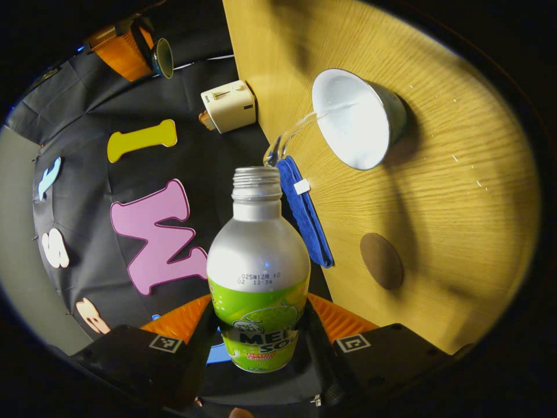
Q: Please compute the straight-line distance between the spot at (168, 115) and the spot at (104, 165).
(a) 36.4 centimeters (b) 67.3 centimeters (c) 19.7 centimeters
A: a
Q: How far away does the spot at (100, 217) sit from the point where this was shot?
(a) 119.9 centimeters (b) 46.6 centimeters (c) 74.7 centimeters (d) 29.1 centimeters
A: b
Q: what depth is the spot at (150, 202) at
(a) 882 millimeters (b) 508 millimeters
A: b
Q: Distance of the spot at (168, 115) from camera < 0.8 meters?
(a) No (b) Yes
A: b
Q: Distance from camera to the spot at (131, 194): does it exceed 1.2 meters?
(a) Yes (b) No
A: b
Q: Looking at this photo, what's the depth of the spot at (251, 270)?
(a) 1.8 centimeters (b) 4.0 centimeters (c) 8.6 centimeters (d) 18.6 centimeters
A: c
